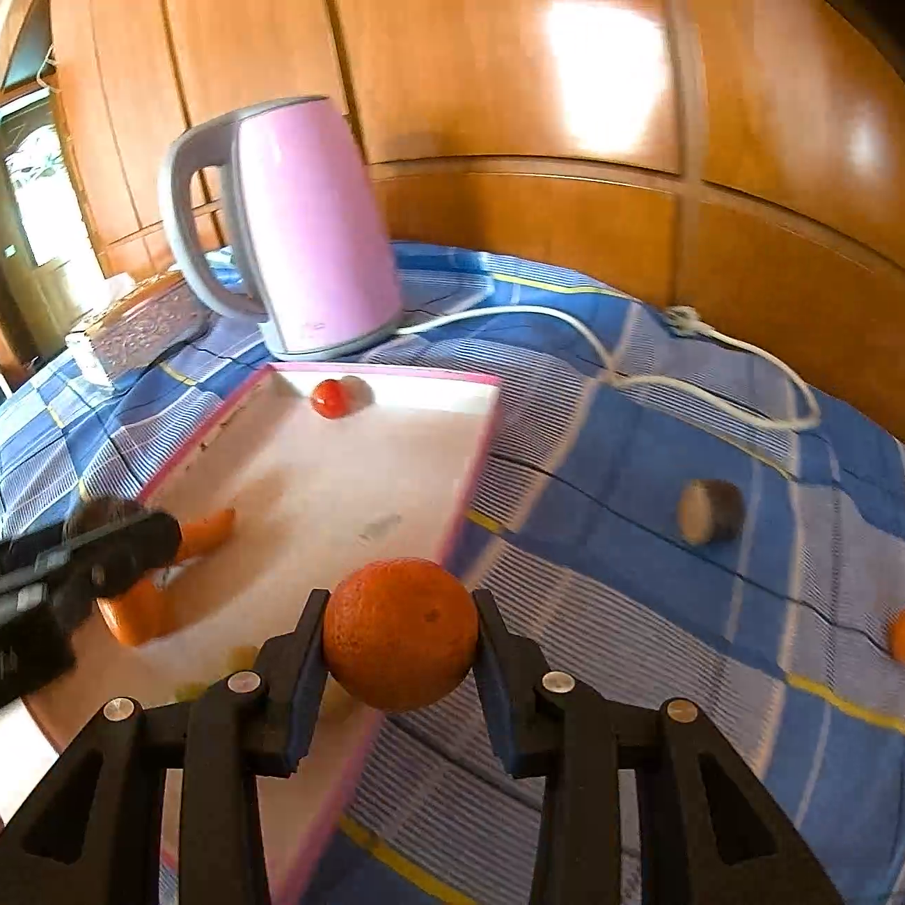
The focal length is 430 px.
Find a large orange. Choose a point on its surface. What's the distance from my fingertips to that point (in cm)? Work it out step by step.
Where the fingertips would meet: pixel (402, 602), depth ~ 12.9 cm
Large orange: pixel (399, 620), depth ~ 9.1 cm
Ahead = object depth - fingertip depth = 9.1 - 12.9 = -3.8 cm
Right of the fingertips ~ -0.1 cm
Down from the fingertips ~ -0.7 cm
Straight-line distance = sqrt(ahead**2 + right**2 + down**2) = sqrt((-3.8)**2 + (-0.1)**2 + (-0.7)**2) = 3.9 cm
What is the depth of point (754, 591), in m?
0.17
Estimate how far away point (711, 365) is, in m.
0.28
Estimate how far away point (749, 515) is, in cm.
19.4
